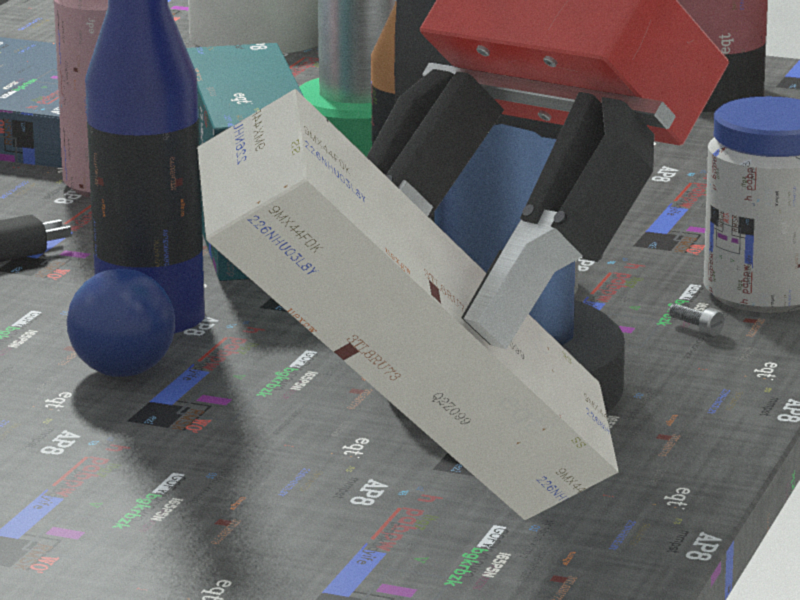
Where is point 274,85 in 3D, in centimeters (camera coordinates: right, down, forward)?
(-7.3, -12.5, 170.1)

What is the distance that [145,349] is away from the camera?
1508mm

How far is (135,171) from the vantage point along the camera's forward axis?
1551mm

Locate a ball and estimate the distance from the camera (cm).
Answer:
(120,322), 150.0 cm

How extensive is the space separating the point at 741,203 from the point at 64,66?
1.439 feet

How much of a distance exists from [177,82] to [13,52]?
45.2 cm

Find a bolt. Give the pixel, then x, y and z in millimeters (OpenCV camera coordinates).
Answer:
[704,319], at (164, 11, 1572)

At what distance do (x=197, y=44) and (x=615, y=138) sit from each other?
3.724 ft

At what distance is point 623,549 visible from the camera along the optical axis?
4.399 feet

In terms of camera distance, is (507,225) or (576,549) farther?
(507,225)

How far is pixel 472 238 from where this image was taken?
144.5 cm

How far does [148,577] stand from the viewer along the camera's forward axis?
1318 millimetres

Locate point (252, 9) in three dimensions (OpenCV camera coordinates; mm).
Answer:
(-104, -206, 2065)

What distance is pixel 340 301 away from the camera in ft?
3.21

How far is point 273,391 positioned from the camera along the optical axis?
1.51 m

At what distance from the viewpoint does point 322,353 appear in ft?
5.12

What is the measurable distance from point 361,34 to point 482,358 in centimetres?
85.2

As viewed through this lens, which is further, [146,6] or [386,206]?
[146,6]

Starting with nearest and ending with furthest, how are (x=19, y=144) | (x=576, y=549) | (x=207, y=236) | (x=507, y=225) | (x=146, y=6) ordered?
(x=207, y=236) → (x=576, y=549) → (x=507, y=225) → (x=146, y=6) → (x=19, y=144)
